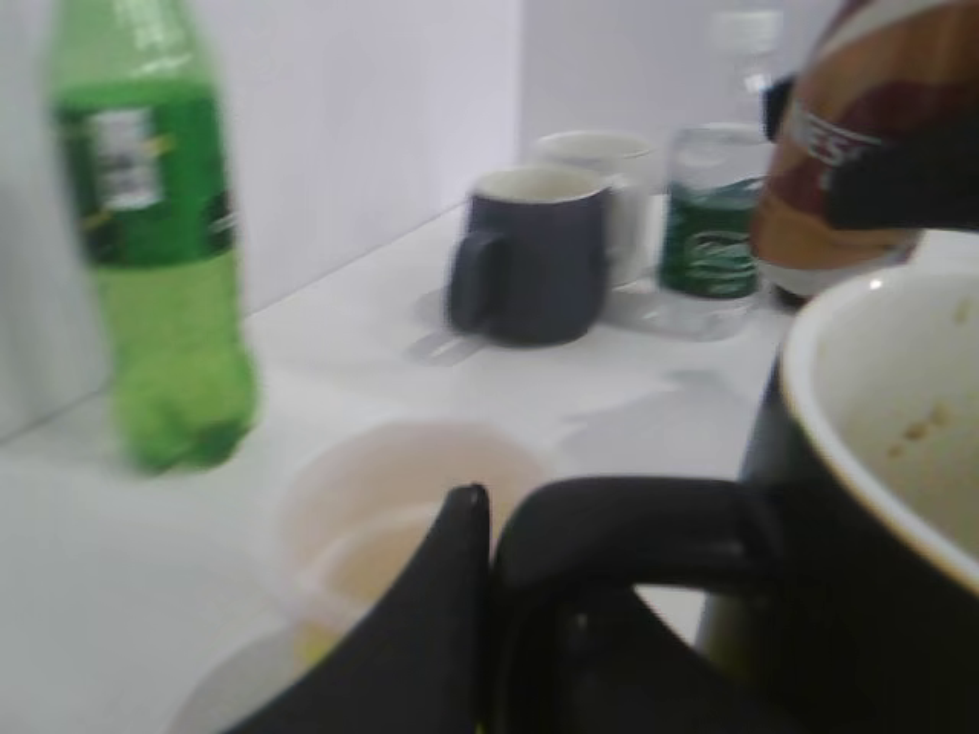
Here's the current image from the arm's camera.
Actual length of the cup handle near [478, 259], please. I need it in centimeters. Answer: 5.3 centimeters.
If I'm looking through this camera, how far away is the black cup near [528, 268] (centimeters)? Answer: 41.0 centimeters.
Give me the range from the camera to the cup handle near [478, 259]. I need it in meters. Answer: 0.392 meters.
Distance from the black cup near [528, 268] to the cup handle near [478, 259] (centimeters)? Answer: 3.3 centimeters.
